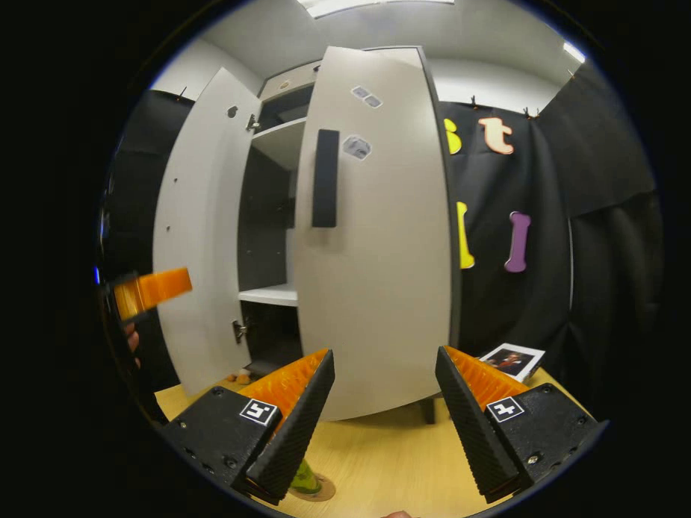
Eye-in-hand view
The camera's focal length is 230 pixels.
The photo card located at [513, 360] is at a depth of 360 mm.
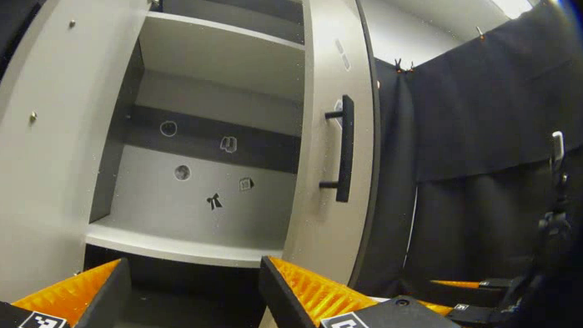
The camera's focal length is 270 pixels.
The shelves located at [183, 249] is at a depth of 387 mm.
